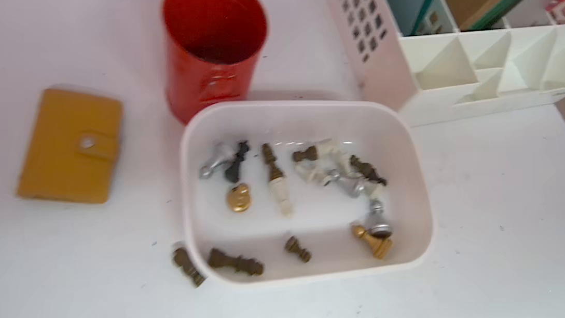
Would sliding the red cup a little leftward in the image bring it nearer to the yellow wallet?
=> yes
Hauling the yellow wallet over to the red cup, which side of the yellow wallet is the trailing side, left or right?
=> left
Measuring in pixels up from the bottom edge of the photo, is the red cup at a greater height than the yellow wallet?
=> yes
